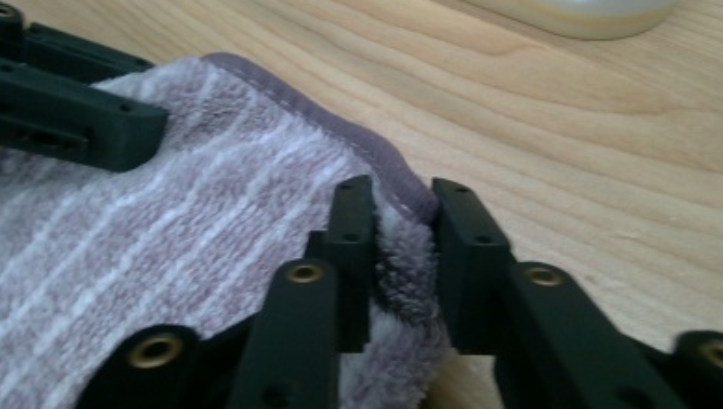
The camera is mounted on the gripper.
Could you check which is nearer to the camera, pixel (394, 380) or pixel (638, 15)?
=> Pixel (394, 380), it seems.
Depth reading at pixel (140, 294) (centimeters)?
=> It's 10 centimetres away.
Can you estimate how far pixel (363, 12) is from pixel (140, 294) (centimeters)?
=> 13 centimetres or so.
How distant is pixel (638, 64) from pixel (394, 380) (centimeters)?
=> My estimate is 13 centimetres.
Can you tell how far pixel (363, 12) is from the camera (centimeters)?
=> Close to 17 centimetres.
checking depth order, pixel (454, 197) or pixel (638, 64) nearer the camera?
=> Pixel (454, 197) is closer.
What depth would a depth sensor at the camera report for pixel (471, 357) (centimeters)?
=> The camera is 9 centimetres from pixel (471, 357).
